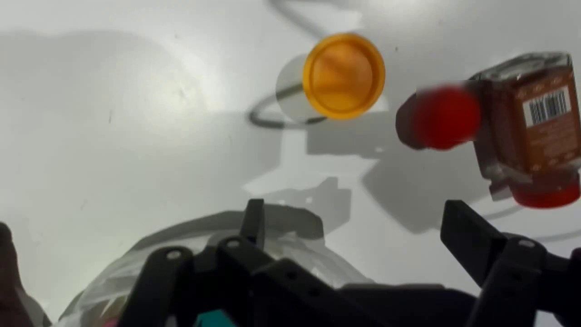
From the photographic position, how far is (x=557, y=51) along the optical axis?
254mm

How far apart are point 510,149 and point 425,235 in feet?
0.334

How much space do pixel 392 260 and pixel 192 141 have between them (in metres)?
0.209

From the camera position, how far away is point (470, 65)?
0.257 m

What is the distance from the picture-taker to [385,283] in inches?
12.46

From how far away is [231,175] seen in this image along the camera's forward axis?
283 millimetres

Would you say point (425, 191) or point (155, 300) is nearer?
point (155, 300)

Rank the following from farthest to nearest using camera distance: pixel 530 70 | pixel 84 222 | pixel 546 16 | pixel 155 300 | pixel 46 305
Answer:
pixel 46 305, pixel 84 222, pixel 546 16, pixel 530 70, pixel 155 300

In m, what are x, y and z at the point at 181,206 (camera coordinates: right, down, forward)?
(-0.097, 0.036, 0.291)

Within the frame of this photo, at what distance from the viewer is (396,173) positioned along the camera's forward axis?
0.931 ft

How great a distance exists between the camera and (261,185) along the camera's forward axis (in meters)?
0.286

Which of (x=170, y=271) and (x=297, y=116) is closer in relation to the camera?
(x=170, y=271)

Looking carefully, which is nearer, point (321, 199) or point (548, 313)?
point (321, 199)

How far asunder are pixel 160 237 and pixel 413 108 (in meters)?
0.245

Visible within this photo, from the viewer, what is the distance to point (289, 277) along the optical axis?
3.55 inches

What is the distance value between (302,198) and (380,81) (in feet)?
0.409

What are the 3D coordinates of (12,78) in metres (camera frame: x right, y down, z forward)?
(-0.214, -0.067, 0.256)

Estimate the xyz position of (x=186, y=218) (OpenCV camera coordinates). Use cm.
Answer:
(-9.3, 4.7, 29.4)

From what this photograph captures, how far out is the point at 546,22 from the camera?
0.812 feet

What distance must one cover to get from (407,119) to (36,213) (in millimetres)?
328

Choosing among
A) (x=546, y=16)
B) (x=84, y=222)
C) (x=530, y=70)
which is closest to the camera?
(x=530, y=70)

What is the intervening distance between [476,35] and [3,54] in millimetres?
354

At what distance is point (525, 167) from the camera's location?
0.240 metres
